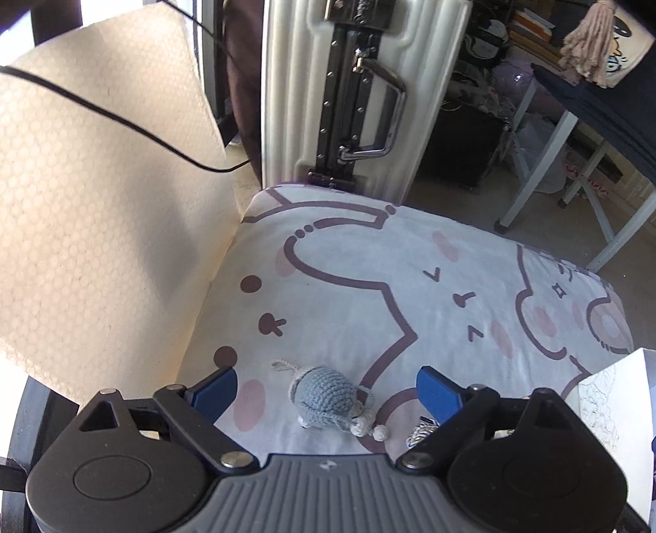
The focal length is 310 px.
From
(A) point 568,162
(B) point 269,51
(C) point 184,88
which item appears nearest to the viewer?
(C) point 184,88

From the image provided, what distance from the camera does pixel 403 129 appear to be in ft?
1.097

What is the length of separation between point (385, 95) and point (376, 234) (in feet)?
0.571

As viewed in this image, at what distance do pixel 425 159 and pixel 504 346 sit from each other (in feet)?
1.830

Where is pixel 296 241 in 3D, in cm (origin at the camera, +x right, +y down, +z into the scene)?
(-3.7, -6.9, 35.8)

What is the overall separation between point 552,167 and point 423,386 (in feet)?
3.502

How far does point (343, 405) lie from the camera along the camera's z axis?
0.225 meters

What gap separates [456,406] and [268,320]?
22.9 centimetres

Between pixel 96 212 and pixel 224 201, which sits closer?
pixel 96 212

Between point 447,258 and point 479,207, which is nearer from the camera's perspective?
point 447,258

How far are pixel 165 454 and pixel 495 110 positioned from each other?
0.915m

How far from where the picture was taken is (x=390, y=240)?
1.211 ft

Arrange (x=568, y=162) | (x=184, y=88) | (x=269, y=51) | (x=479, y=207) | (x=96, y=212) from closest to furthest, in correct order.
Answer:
(x=96, y=212) < (x=184, y=88) < (x=269, y=51) < (x=479, y=207) < (x=568, y=162)

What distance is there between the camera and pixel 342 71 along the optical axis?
0.922 feet

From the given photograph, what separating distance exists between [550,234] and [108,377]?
1049 mm

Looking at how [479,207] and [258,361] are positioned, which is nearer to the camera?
[258,361]

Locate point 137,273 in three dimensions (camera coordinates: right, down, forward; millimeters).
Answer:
(-156, -22, 217)

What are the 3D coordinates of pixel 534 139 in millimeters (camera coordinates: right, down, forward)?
(677, -527, 732)

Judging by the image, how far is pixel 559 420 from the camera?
69 mm

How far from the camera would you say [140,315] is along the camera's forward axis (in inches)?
8.94

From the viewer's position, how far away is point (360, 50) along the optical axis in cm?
25.2

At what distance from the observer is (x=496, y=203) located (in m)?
0.740

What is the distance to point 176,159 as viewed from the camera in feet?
0.770
